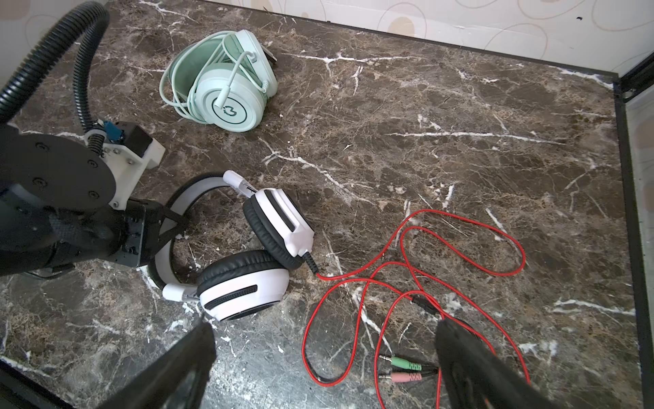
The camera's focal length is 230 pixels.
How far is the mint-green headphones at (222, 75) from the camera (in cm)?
34.6
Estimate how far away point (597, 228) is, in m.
0.31
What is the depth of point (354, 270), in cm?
31.6
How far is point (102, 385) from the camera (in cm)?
29.0
